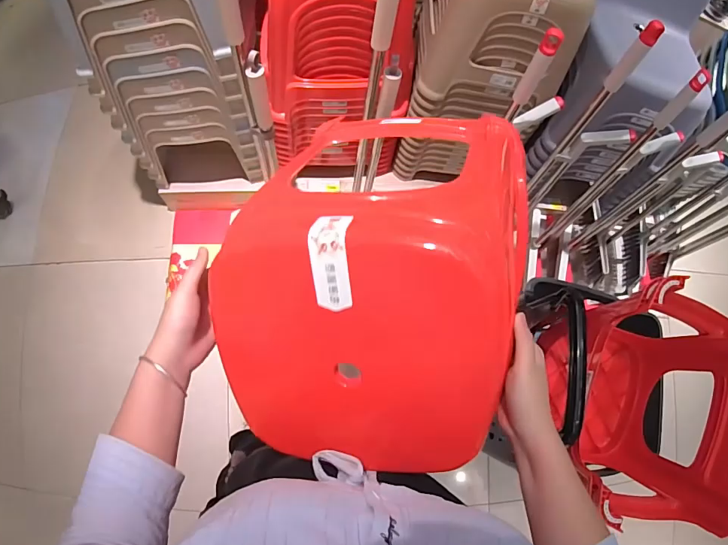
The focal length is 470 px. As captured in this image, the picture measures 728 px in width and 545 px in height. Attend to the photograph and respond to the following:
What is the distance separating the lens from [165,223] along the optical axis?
57.09 inches

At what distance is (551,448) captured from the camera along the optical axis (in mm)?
380

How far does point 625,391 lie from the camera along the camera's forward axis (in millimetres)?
948

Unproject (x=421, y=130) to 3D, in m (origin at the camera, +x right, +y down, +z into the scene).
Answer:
(0.077, -0.196, 0.616)

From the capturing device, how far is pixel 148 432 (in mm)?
375

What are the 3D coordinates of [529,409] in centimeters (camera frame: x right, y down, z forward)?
(14.9, 12.2, 38.9)

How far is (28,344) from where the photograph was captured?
1288mm

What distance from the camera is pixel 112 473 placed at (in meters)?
0.332

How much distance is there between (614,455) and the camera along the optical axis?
0.888 meters

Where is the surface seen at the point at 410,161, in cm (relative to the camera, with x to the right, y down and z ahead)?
(13.1, -32.2, 132.4)

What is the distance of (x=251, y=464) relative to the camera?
527 mm

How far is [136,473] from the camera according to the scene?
34.4cm
